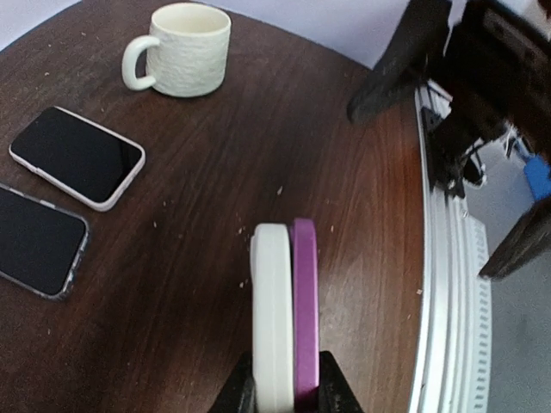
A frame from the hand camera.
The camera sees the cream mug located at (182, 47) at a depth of 0.253 m.
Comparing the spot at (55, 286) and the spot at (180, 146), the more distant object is the spot at (180, 146).
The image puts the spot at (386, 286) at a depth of 0.273 m.
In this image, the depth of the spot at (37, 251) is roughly 0.177 m.
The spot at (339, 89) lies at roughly 0.417 m from the camera.
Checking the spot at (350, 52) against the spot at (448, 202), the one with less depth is the spot at (448, 202).
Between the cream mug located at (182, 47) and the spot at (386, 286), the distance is 0.320 m.
